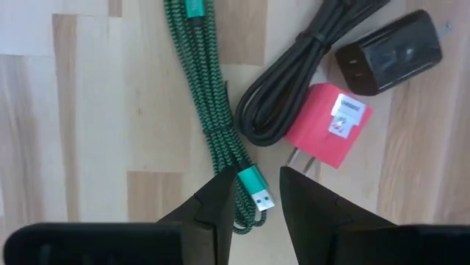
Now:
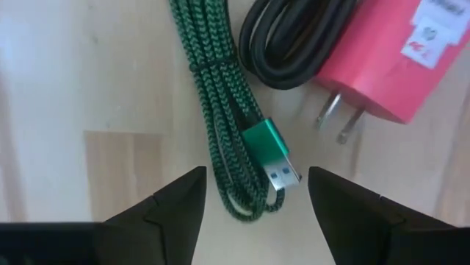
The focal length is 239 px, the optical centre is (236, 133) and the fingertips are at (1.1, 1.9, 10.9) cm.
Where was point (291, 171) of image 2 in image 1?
[270, 199]
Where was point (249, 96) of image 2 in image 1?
[242, 149]
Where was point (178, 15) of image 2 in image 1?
[196, 100]
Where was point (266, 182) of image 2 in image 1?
[253, 206]
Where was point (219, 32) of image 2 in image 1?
[222, 110]
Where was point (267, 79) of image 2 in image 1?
[253, 140]
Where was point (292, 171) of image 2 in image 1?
[270, 199]
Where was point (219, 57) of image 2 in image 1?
[222, 125]
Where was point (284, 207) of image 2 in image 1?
[266, 223]
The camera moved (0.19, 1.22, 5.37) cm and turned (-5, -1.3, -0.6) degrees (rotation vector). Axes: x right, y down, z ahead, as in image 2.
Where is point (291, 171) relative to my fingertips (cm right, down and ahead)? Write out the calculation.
In image 1: (270, 199)
Lens distortion: small
Without the rotation = (270, 199) rotated by (5, 1.3, 0.6) degrees = (274, 178)
Parallax in x = 274 - 291 = -17 px
Pixels from centre = 274 - 236 = 38 px
Depth = (focal length * move right - pixels from centre * move ahead) / parallax = (239 * 0.19 - 38 * 5.37) / (-17) = (45.41 - 204.06) / (-17) = -158.65 / (-17) = 9.3 cm
Right of the camera = (x - centre x) * depth / focal length = (291 - 236) * 9.3 / 239 = 2.1 cm
Down from the camera = (y - centre y) * depth / focal length = (171 - 133) * 9.3 / 239 = 1.5 cm
Offset = (right, down, depth) - fingertips = (2.1, 1.5, 9.3) - (1.1, 1.9, 10.9) = (1.0, -0.4, -1.6) cm
Between the fingers? yes
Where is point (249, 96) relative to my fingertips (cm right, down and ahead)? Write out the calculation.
In image 1: (242, 149)
Lens distortion: small
Without the rotation = (242, 149) rotated by (5, 1.3, 0.6) degrees = (247, 128)
Parallax in y = 128 - 96 = 32 px
Pixels from centre = 128 - 133 = -5 px
Depth = (focal length * move down - pixels from centre * move ahead) / parallax = (239 * 1.22 - (-5) * 5.37) / 32 = (291.58 - (-26.85)) / 32 = 318.43 / 32 = 10.0 cm
Right of the camera = (x - centre x) * depth / focal length = (249 - 236) * 10.0 / 239 = 0.5 cm
Down from the camera = (y - centre y) * depth / focal length = (96 - 133) * 10.0 / 239 = -1.5 cm
Offset = (right, down, depth) - fingertips = (0.5, -1.5, 10.0) - (1.1, 1.9, 10.9) = (-0.6, -3.4, -0.9) cm
Between the fingers? no
